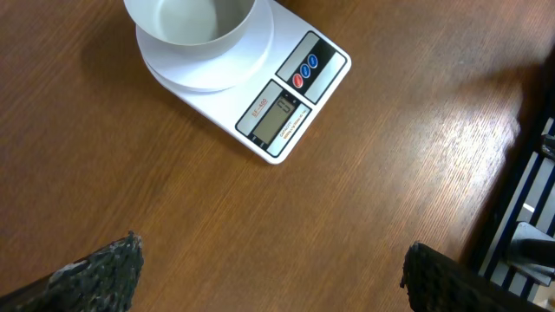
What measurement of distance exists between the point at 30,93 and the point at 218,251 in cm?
27.5

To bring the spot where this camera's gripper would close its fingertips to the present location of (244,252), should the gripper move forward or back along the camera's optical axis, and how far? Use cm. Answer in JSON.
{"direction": "forward", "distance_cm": 19.7}

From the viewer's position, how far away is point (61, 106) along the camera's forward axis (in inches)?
12.21

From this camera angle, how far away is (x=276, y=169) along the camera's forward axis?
309mm

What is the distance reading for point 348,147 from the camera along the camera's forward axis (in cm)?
31.6

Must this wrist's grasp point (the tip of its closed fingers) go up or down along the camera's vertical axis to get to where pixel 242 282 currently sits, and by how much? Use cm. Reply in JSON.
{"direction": "down", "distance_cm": 9.6}

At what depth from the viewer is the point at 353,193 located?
1.011ft

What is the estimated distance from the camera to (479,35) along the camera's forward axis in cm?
34.9

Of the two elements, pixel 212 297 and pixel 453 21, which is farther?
pixel 453 21

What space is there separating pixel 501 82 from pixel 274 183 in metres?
0.303

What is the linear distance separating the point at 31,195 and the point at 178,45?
0.748 ft

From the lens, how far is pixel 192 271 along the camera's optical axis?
0.287 m

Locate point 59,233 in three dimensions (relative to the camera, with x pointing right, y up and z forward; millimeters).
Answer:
(-225, -79, 287)

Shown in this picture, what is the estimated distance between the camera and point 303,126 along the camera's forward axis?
0.302m

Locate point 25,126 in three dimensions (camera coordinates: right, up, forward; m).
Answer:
(-0.276, 0.033, 0.304)

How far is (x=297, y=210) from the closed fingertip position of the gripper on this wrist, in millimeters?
210

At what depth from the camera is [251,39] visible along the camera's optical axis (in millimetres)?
292

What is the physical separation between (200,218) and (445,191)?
27.1 cm

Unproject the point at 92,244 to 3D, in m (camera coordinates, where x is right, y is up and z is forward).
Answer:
(-0.191, -0.091, 0.287)

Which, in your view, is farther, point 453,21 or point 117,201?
point 453,21

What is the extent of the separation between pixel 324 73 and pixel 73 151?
0.287m

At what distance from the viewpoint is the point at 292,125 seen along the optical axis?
0.301 meters

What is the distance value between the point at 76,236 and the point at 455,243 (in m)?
0.402

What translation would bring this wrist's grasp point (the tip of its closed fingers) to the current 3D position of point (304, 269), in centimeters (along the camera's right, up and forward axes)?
(2.9, -8.4, 19.7)
